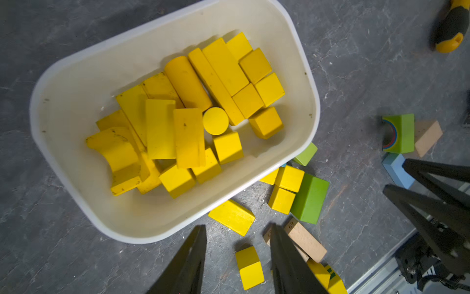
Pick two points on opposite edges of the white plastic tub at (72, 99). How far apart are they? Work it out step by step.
Real span ≈ 24.4 cm
Opposite edges: (56, 173), (308, 63)
Span in the image = √((308 - 56)² + (173 - 63)²) = 275 px
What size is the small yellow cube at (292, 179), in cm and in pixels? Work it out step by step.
Real span ≈ 3.4 cm
Opposite edges: (277, 174), (301, 182)
Span in the image = √((301 - 277)² + (182 - 174)²) = 25 px
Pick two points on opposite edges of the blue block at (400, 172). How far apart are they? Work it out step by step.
Real span ≈ 6.7 cm
Opposite edges: (388, 153), (409, 186)
Span in the image = √((409 - 388)² + (186 - 153)²) = 39 px
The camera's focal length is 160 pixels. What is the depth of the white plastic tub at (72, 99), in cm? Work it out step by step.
Distance from the camera = focal length · real span / span in the image = 160 · 24.4 / 275 = 14.2 cm
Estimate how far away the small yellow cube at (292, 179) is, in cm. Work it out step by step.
Distance from the camera = focal length · real span / span in the image = 160 · 3.4 / 25 = 21.8 cm
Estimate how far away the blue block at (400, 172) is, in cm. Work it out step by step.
Distance from the camera = focal length · real span / span in the image = 160 · 6.7 / 39 = 27.5 cm
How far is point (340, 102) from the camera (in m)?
0.26
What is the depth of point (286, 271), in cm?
6.8
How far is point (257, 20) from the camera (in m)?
0.18
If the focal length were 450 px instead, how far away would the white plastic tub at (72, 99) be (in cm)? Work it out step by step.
Distance from the camera = focal length · real span / span in the image = 450 · 24.4 / 275 = 39.9 cm
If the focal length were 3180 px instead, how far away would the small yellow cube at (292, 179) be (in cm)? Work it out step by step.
Distance from the camera = focal length · real span / span in the image = 3180 · 3.4 / 25 = 432.5 cm
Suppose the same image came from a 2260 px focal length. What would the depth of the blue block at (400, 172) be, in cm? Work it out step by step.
Distance from the camera = focal length · real span / span in the image = 2260 · 6.7 / 39 = 388.3 cm
